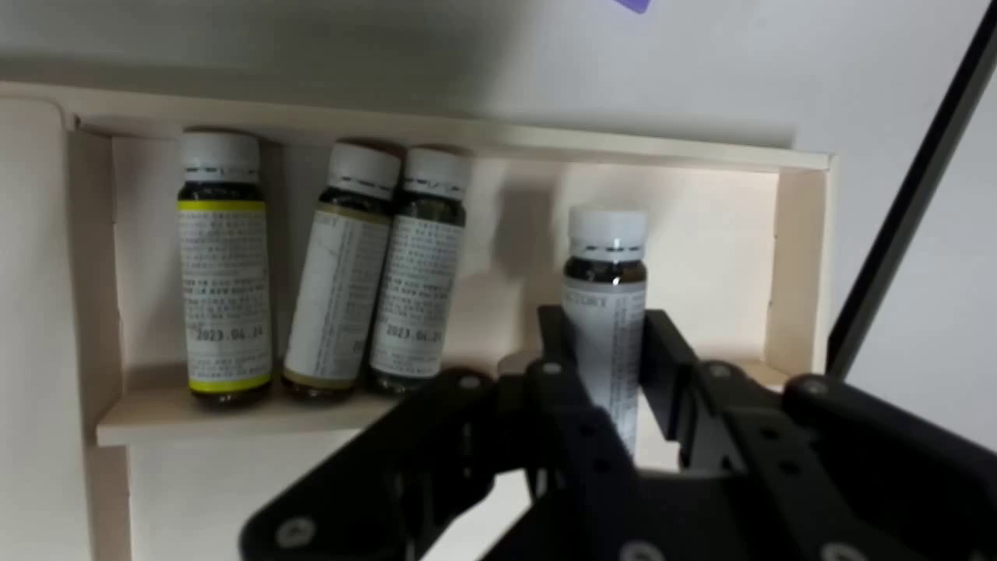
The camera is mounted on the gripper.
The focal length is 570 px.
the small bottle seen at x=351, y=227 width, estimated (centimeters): 2.3
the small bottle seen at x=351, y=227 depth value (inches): 6.8
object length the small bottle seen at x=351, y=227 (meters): 0.079
